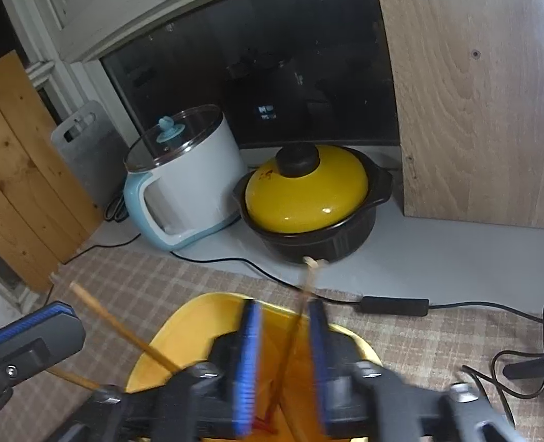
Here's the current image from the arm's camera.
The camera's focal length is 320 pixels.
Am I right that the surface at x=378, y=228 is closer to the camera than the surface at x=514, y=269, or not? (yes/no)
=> no
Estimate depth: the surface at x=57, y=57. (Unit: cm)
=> The surface at x=57, y=57 sits about 51.3 centimeters away.
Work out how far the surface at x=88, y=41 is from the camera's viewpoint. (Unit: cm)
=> That's 46.5 centimeters.
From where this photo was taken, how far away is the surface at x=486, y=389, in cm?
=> Around 20.2 centimeters.
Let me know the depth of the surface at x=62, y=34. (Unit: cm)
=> Close to 47.4 centimeters.
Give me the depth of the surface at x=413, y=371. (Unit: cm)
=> Looks like 24.4 centimeters.
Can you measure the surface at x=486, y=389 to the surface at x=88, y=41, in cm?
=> About 77.4 centimeters.
